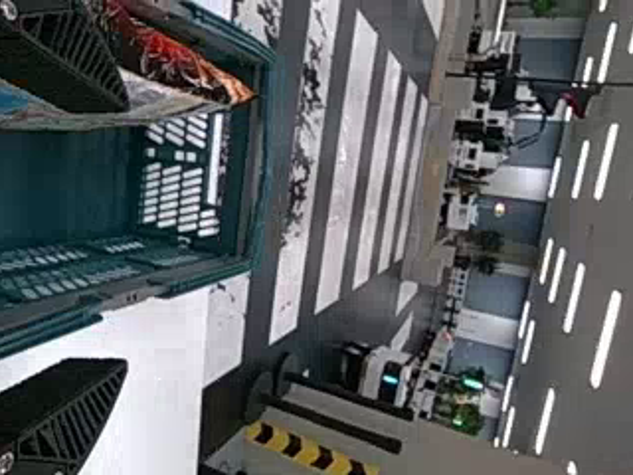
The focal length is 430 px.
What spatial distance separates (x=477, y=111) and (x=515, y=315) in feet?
26.21

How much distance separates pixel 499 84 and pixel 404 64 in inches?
220.48

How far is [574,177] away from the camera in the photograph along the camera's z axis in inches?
395.63

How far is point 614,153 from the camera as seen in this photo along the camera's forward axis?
7026 mm

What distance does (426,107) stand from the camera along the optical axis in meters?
6.01

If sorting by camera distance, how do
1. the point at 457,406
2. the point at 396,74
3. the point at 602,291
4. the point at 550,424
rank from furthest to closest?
the point at 457,406, the point at 550,424, the point at 602,291, the point at 396,74

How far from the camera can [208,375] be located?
2074 mm

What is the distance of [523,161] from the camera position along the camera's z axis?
13896 millimetres

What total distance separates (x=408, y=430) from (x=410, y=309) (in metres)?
5.56

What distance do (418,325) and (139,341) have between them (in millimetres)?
9893

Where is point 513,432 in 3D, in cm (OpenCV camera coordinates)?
(475.2, 472.8, 1066.5)

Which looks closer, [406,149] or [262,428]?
[262,428]

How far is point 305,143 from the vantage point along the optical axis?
259.9 centimetres

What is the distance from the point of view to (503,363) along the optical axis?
14.03 m

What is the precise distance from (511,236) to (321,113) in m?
12.88

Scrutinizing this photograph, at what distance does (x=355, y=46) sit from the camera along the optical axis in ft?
10.00

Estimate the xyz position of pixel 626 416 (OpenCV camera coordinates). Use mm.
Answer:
(3130, 1818, 4531)

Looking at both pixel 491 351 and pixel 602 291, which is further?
pixel 491 351

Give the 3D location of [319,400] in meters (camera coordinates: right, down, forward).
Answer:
(0.018, 1.188, 3.129)

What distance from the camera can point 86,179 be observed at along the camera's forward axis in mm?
397

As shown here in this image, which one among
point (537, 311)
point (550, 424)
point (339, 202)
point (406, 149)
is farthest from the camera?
point (537, 311)

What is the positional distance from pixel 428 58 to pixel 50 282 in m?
5.93

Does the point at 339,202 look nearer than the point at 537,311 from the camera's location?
Yes
